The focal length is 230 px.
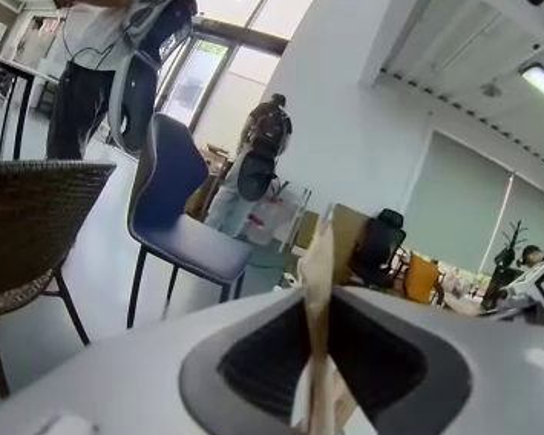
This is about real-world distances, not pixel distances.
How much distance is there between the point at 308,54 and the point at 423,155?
213.0 cm

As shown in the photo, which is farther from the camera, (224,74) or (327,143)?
(224,74)

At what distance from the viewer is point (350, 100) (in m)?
2.643

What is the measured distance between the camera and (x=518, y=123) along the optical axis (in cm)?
180.2

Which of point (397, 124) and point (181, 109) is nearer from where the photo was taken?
point (397, 124)

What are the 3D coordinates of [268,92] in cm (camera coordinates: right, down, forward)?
(-8.2, -164.6, 279.5)

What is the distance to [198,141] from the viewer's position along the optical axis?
3.363m

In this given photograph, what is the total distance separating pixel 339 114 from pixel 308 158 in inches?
28.48

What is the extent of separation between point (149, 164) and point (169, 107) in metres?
3.482

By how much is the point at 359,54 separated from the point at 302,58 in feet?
2.622

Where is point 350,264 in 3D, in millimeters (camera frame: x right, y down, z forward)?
(952, 602, 2770)

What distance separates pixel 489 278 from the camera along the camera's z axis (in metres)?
2.681

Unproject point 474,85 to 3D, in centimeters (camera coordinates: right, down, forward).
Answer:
(225.8, -145.0, 171.3)

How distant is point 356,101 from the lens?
263.4 centimetres

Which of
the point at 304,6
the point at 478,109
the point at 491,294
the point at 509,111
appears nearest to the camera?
the point at 509,111

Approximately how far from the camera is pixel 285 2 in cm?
276.9

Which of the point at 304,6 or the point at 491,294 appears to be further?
the point at 304,6

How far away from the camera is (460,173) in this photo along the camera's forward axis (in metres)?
2.568

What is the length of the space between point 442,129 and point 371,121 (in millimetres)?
1056

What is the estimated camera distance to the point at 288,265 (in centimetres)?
242.1

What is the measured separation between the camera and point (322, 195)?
9.416ft

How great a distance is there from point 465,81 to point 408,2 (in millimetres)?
1418

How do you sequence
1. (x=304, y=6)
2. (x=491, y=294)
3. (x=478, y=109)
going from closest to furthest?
(x=478, y=109), (x=491, y=294), (x=304, y=6)
